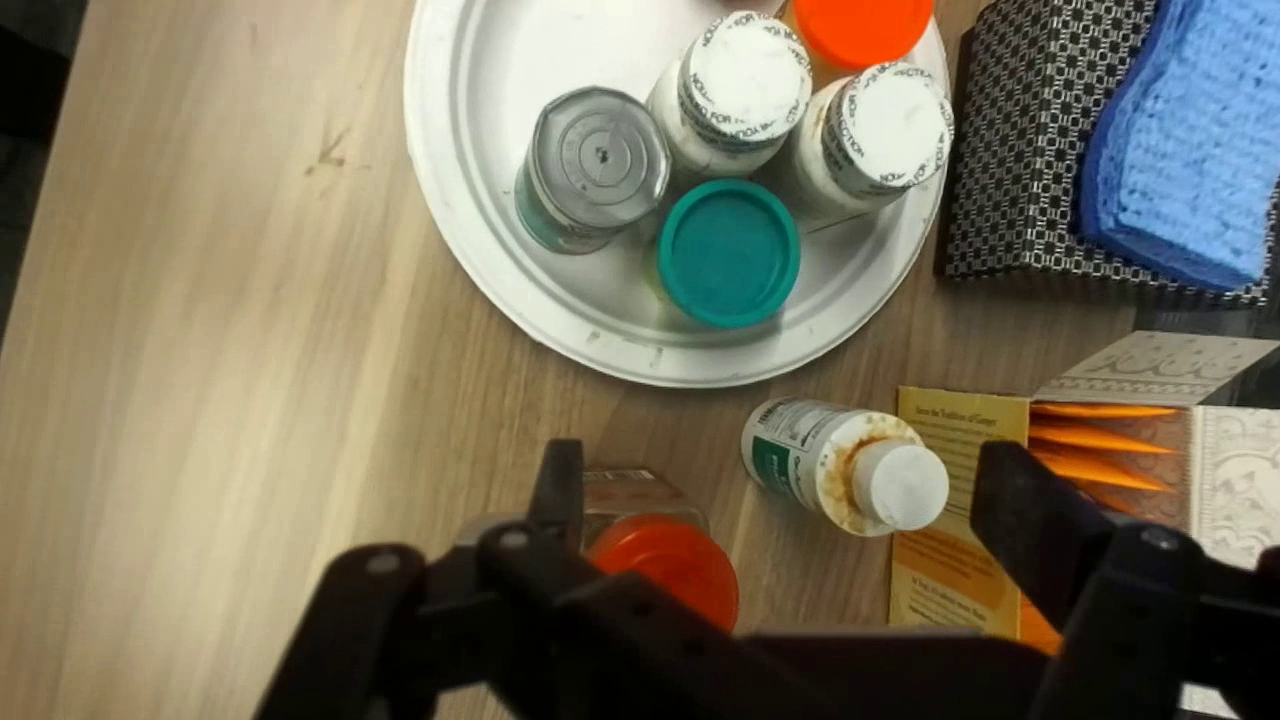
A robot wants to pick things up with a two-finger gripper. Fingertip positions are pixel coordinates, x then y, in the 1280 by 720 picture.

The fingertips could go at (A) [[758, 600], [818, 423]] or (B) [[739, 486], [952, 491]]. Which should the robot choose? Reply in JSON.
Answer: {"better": "B", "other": "slips"}

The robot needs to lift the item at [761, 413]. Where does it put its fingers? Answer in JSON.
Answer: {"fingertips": [[820, 553], [880, 379]]}

